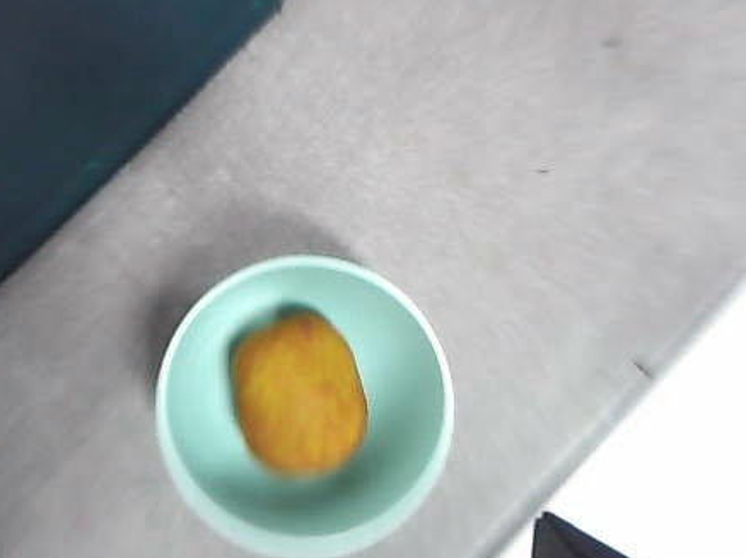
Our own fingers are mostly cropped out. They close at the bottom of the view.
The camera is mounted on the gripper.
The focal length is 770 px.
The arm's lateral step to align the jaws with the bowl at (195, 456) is 3 centimetres to the left.
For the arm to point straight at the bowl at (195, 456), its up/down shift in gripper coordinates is 8 centimetres down.
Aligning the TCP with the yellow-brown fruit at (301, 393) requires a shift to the right.
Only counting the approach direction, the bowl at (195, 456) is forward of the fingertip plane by 19 centimetres.
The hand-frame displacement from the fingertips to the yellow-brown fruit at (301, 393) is 1 centimetre to the right, 6 centimetres down and 19 centimetres forward.
